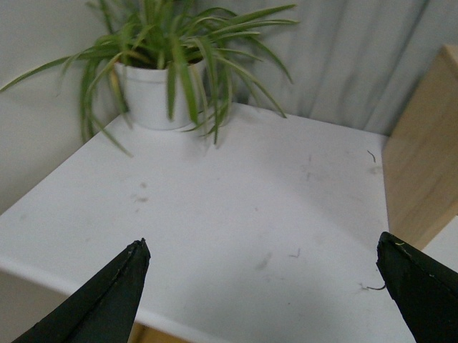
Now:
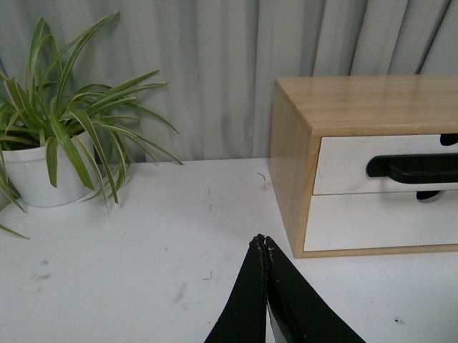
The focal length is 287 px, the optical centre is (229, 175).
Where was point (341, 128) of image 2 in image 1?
out of view
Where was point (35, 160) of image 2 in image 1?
[150, 81]
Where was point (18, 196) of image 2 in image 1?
[127, 111]
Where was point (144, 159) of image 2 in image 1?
[247, 101]
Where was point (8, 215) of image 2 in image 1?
[116, 127]
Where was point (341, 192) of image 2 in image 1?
out of view
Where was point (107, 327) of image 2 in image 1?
[191, 270]
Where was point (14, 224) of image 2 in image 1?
[120, 138]
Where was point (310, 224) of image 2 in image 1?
[435, 242]
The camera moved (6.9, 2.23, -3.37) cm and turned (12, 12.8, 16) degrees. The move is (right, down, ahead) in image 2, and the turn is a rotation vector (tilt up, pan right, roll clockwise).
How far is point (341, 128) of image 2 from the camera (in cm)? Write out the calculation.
Match in image 1: out of view, so can't triangulate
Depth by eye ≈ 31.1 cm
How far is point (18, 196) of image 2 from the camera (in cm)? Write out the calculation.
Match in image 1: (127, 111)
Lens distortion: small
Corrected for the turn = (127, 111) rotated by (-12, -12.8, -16) degrees = (43, 211)
Parallax in x = 43 − 18 = 25 px
Pixels from centre = 43 − 229 = -186 px
Depth = (focal length × move right − pixels from centre × move ahead) ÷ parallax = (287 × 6.9 − (-186) × (-3.37)) ÷ 25 = (1980.3 − 626.82) ÷ 25 = 1353.48 ÷ 25 = 54.1 cm
